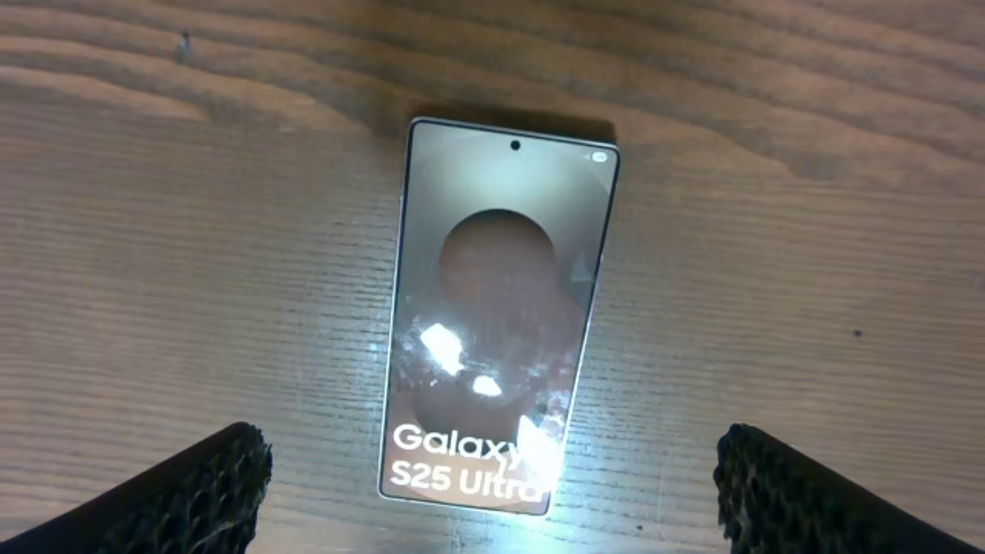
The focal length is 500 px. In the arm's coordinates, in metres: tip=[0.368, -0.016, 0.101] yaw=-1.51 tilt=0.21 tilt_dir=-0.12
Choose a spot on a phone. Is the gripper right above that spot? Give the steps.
Phone: at (508, 190)
Going straight down, the gripper lands at: (484, 299)
Gap right in the picture ~ 0.009 m
Gap up in the picture ~ 0.042 m
Picture right, in the arm's axes = (cos(yaw), sin(yaw)) = (cos(-1.51), sin(-1.51)) = (0.061, -0.998)
Picture up, in the arm's axes = (-sin(yaw), cos(yaw)) = (0.998, 0.061)
Move = gap right * picture right + gap up * picture up = 0.009 * (0.061, -0.998) + 0.042 * (0.998, 0.061) = (0.042, -0.006) m
New position = tip + move = (0.368, -0.016) + (0.042, -0.006) = (0.410, -0.022) m
Length of the move = sqrt(0.042**2 + (-0.006)**2) = 0.042 m
Lined up (within 0.02 m)? 0.042 >= 0.02, so no
